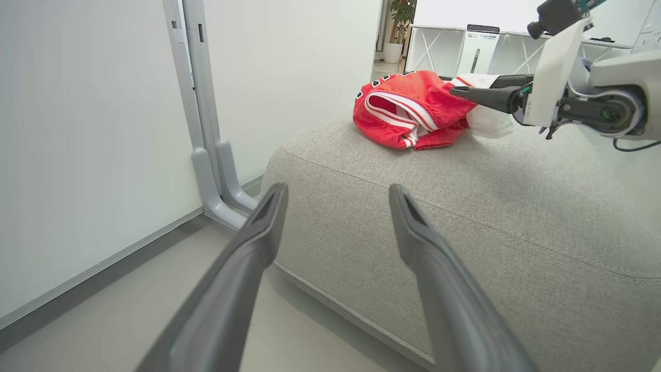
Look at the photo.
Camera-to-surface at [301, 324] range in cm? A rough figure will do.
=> Depth: 48 cm.
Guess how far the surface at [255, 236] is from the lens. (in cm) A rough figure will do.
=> Roughly 7 cm from the viewpoint.
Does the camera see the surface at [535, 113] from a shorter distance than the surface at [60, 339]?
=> yes
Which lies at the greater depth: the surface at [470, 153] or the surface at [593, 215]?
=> I think the surface at [470, 153].
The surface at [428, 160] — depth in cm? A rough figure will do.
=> Somewhere near 34 cm.
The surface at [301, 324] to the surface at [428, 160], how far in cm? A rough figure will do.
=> approx 39 cm
